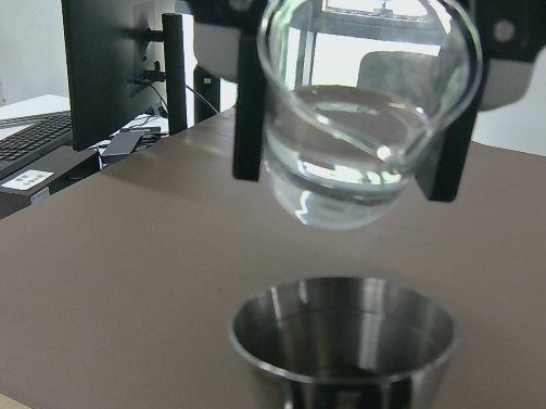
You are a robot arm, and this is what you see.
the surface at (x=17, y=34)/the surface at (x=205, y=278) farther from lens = The surface at (x=17, y=34).
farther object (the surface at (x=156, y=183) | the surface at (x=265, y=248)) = The surface at (x=156, y=183).
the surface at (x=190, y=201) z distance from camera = 0.814 m.
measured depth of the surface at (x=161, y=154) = 0.983 m.
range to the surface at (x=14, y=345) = 0.503 m.
